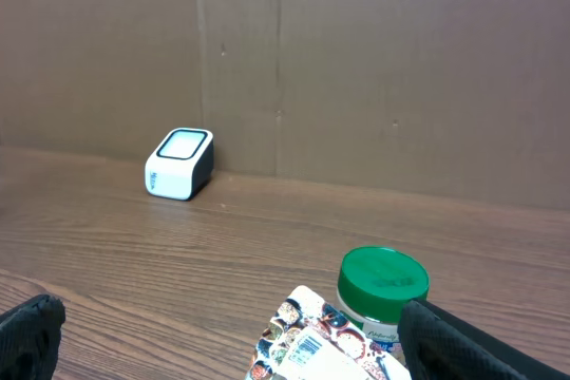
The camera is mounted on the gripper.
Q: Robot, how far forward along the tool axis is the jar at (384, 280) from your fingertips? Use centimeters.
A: 13.8
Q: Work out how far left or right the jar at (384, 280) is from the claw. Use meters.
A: right 0.112
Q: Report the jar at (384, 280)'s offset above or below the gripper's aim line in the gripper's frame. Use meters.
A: down 0.101
